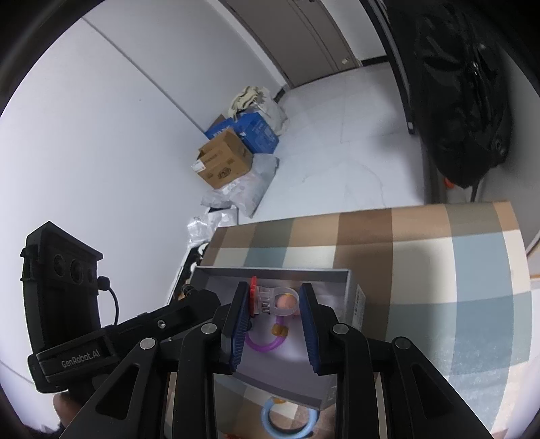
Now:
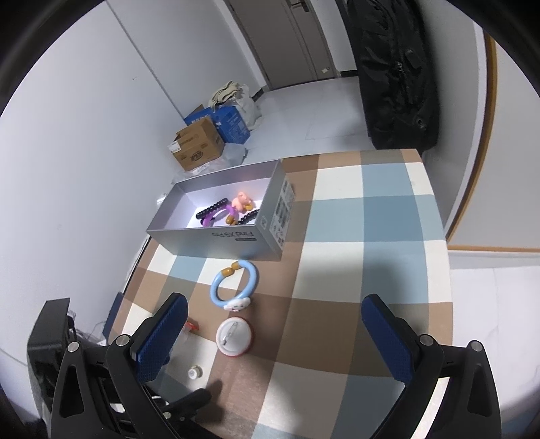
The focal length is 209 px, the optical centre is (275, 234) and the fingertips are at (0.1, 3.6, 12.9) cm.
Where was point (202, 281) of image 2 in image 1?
[250, 398]
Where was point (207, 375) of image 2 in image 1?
out of view
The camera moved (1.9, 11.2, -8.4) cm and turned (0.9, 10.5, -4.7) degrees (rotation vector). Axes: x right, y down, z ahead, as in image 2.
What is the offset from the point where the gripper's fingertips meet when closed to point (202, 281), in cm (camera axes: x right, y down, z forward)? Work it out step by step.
In image 1: (250, 398)
Lens distortion: too large to triangulate
Estimated depth ≈ 24.1 cm
Right of the camera ≈ -9.0 cm
Down from the camera ≈ 5.7 cm
From the fingertips = (right, down, depth) - fingertips = (-9.0, 5.7, 24.1) - (0.1, 3.6, 12.9) = (-9.1, 2.1, 11.2) cm
Would closing now pinch that exact spot? no
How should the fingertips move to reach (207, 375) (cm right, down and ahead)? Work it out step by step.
In image 1: out of view, so can't triangulate
Estimated depth ≈ 16.5 cm
Right of the camera ≈ -6.8 cm
Down from the camera ≈ 14.0 cm
From the fingertips = (right, down, depth) - fingertips = (-6.8, 14.0, 16.5) - (0.1, 3.6, 12.9) = (-6.9, 10.4, 3.6) cm
Would closing now pinch that exact spot? no
